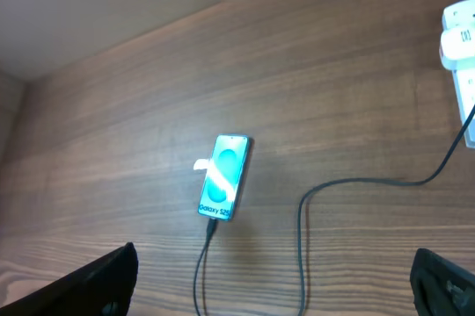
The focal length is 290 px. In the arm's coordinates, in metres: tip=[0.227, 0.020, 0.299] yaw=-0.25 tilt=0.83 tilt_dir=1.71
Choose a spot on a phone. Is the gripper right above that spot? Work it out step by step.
Phone: pixel (227, 162)
Spot straight below the gripper: (365, 255)
Offset right in the picture ≈ -0.214 m
Offset up in the picture ≈ 0.148 m
Picture right, in the arm's axes = (cos(yaw), sin(yaw)) = (cos(-0.25), sin(-0.25)) = (0.969, -0.247)
Picture up, in the arm's axes = (-sin(yaw), cos(yaw)) = (0.247, 0.969)
Move = offset right * picture right + offset up * picture up = -0.214 * (0.969, -0.247) + 0.148 * (0.247, 0.969) = (-0.171, 0.196) m
New position = tip + move = (0.227, 0.020) + (-0.171, 0.196) = (0.056, 0.216) m
Length of the move = sqrt((-0.171)^2 + 0.196^2) = 0.260 m
Lined up (within 0.02 m)? 0.260 >= 0.02, so no
